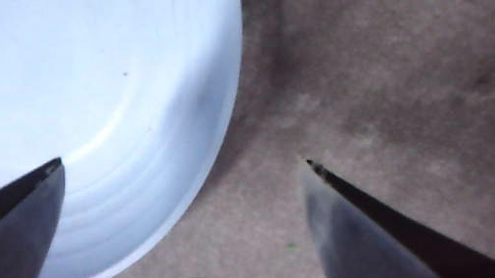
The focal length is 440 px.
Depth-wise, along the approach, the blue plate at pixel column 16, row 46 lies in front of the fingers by 61mm.
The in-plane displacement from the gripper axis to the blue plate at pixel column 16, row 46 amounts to 72mm left and 21mm up.
